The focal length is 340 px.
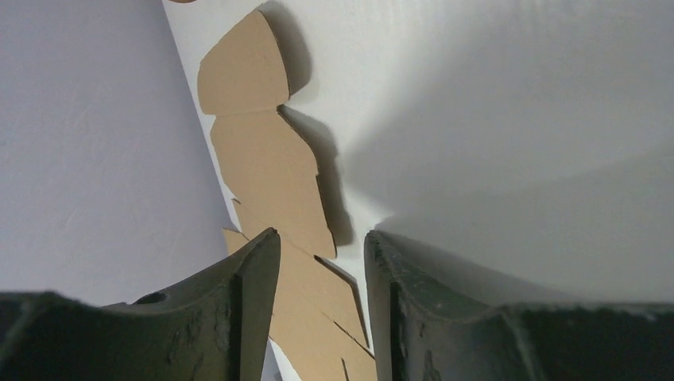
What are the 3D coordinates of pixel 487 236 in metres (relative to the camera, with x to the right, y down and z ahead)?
(0.041, 0.012, 0.093)

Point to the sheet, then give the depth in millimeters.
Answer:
(269,167), 232 millimeters

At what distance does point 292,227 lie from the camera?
0.234 m

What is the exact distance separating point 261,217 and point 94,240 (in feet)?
0.859

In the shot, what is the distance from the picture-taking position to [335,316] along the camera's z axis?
8.74 inches

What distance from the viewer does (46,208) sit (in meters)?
0.390

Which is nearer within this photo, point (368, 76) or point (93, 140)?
point (368, 76)

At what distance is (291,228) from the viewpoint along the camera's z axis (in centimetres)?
23.8

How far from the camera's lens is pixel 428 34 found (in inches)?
3.51

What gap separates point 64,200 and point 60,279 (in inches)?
3.73

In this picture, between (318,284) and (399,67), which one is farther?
(318,284)

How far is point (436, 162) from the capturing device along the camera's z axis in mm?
101

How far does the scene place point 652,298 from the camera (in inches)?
2.50

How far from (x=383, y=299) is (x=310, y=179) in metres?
0.109

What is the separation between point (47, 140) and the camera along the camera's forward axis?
1.260 ft

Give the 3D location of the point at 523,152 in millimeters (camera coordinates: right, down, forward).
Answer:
(42, -9, 77)

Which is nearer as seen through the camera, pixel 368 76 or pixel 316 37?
pixel 368 76

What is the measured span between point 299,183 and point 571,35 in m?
0.151
